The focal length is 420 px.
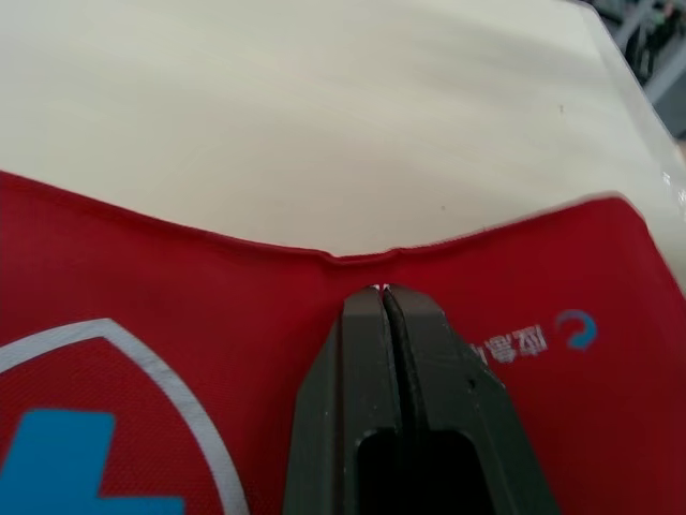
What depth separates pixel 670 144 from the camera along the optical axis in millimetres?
242

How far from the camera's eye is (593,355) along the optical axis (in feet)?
0.308

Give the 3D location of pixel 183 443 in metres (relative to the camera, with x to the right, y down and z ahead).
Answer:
(-0.030, 0.033, 0.078)

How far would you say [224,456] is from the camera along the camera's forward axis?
78mm

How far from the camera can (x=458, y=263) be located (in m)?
0.116

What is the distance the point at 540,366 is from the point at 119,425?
0.087 meters

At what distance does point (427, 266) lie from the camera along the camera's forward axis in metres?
0.114

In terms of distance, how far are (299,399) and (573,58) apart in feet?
1.057

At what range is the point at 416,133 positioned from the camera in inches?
7.54

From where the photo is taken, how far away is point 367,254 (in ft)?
0.378

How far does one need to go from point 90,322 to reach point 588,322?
0.110m

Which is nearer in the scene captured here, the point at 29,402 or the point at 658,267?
the point at 29,402

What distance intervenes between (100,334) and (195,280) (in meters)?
0.022

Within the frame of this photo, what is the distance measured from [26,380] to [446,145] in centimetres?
17.0

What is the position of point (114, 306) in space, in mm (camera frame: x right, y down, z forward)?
(-49, 9, 89)

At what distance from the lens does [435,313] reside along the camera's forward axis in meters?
0.074

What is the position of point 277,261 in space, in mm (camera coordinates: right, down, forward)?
(-17, 0, 106)

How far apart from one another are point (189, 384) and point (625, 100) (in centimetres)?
30.6

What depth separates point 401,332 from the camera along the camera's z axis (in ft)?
0.232
